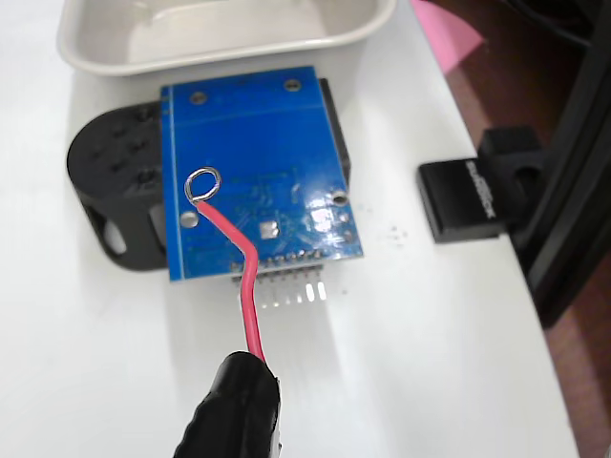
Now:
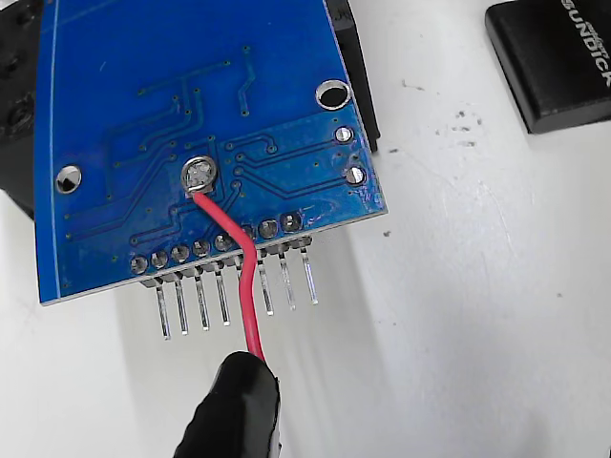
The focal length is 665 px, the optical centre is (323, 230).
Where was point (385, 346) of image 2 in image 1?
[340, 353]
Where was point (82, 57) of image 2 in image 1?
[194, 154]
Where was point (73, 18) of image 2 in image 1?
[185, 128]
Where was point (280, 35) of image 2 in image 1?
[313, 164]
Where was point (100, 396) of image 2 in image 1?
[152, 370]
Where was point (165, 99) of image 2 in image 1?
[249, 187]
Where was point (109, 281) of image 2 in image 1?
[216, 274]
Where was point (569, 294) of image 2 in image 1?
[452, 334]
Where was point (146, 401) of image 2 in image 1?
[186, 374]
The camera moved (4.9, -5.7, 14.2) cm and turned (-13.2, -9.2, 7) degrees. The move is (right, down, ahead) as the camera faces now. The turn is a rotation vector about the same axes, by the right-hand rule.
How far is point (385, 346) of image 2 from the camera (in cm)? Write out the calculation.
Same point in image 1: (340, 353)
Lens distortion: small
With the camera's turn undone = (340, 353) rotated by (13.2, 9.2, -7) degrees = (453, 190)
Parallax in y = 190 - 346 = -156 px
Pixels from centre = 190 - 230 = -40 px
Depth = (focal length · move down - pixels from centre · move ahead) / parallax = (665 · (-5.7) - (-40) · 14.2) / (-156) = (-3790.5 - (-568)) / (-156) = -3222.5 / (-156) = 20.7 cm
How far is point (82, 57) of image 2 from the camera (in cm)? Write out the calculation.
Same point in image 1: (194, 154)
Lens distortion: too large to triangulate
Depth ≈ 17.7 cm
